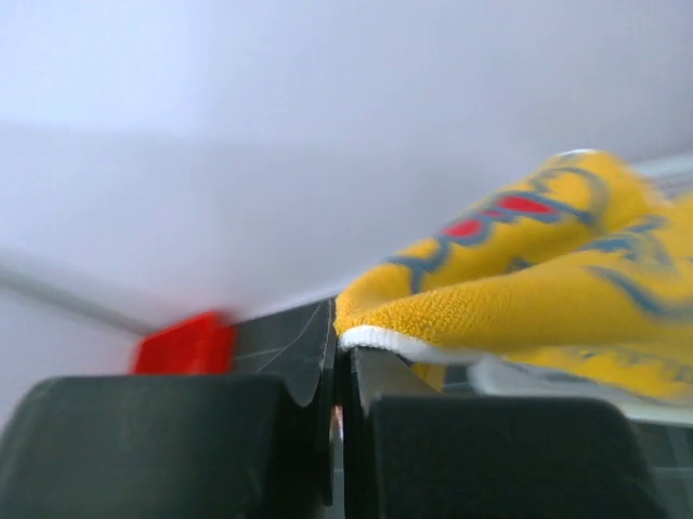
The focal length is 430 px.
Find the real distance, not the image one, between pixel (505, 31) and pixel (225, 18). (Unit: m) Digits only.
0.253

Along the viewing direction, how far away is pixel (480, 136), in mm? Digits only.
485

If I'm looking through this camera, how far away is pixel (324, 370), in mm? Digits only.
86

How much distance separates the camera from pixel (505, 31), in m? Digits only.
0.378

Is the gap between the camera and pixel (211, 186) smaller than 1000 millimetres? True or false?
true

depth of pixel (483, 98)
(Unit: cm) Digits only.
44.1

